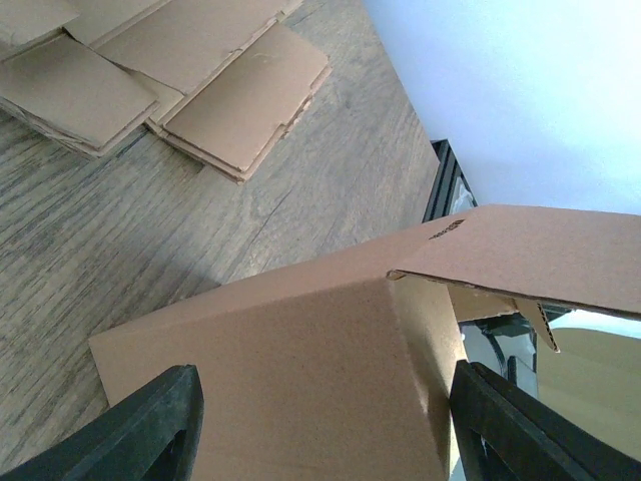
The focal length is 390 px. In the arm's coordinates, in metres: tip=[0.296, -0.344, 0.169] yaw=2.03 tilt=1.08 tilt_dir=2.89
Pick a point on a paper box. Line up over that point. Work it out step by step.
Paper box: at (326, 356)
Going straight down, the gripper lands at: (327, 387)
Error right in the picture ≈ 0.000 m
Error up in the picture ≈ 0.008 m
Picture right, in the arm's axes = (cos(yaw), sin(yaw)) = (cos(2.03), sin(2.03)) = (-0.443, 0.896)
Picture up, in the arm's axes = (-sin(yaw), cos(yaw)) = (-0.896, -0.443)
Move = error right × picture right + error up × picture up = 0.000 × (-0.443, 0.896) + 0.008 × (-0.896, -0.443) = (-0.007, -0.004) m
Target = tip + move = (0.296, -0.344) + (-0.007, -0.004) = (0.289, -0.348) m
Distance to move = √((-0.007)² + (-0.004)²) = 0.008 m
Lined up before moving (within 0.02 m)? 0.008 < 0.02, so yes
